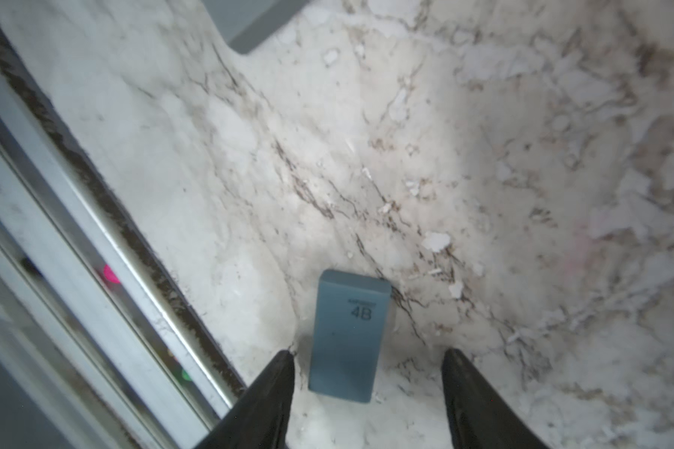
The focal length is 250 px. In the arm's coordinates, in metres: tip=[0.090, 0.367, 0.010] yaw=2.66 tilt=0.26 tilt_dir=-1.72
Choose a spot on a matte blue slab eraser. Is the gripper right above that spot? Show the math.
Matte blue slab eraser: pixel (351, 324)
Where the gripper would land: (363, 367)
Gap right in the image ≈ -0.003 m
Gap up in the image ≈ 0.020 m
Image right, in the arm's axes = (cos(yaw), sin(yaw)) = (cos(2.66), sin(2.66)) = (-0.886, 0.463)
Image up, in the arm's axes = (-sin(yaw), cos(yaw)) = (-0.463, -0.886)
Move = gap right × image right + gap up × image up = -0.003 × (-0.886, 0.463) + 0.020 × (-0.463, -0.886) = (-0.007, -0.019) m
Goal = tip + move = (0.090, 0.367) + (-0.007, -0.019) = (0.083, 0.348) m
Length of the move = √((-0.007)² + (-0.019)²) = 0.02025 m
Lined up (within 0.02 m)? 0.02025 ≥ 0.02, so no
